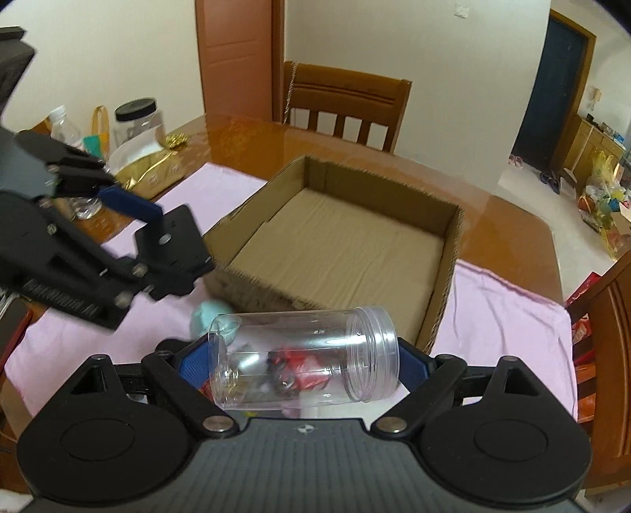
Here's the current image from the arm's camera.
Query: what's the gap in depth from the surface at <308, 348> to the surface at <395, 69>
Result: Approximately 1454 mm.
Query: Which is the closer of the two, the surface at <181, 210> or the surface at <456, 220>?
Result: The surface at <181, 210>.
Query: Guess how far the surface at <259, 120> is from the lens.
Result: Approximately 700 mm.
